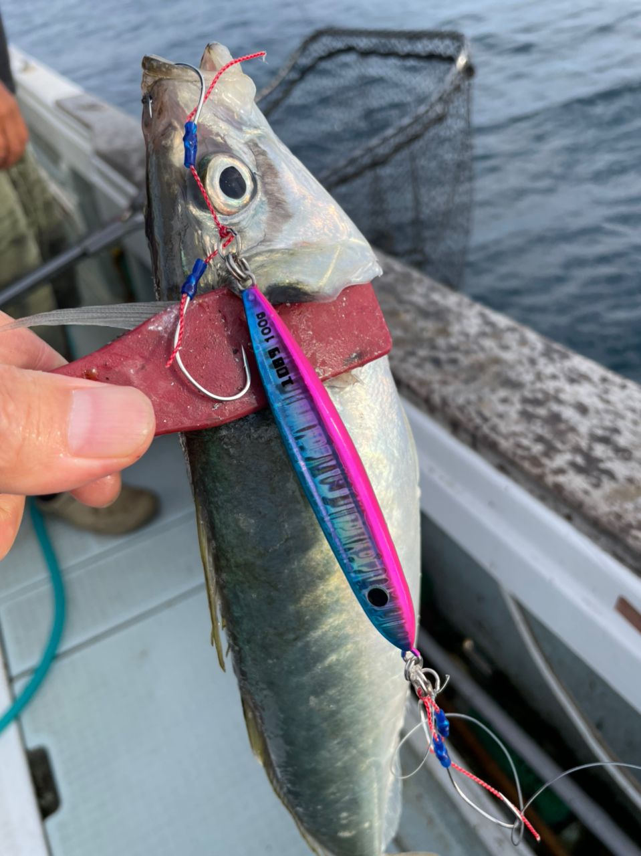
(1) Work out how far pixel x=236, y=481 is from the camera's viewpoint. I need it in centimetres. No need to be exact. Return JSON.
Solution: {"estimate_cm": 80}
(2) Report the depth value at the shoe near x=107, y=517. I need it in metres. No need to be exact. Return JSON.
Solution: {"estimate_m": 1.61}
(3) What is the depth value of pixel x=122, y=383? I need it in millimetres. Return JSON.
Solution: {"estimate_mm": 709}
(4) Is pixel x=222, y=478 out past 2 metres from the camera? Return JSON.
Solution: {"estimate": false}
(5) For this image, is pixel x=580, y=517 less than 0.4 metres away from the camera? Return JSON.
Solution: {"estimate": false}
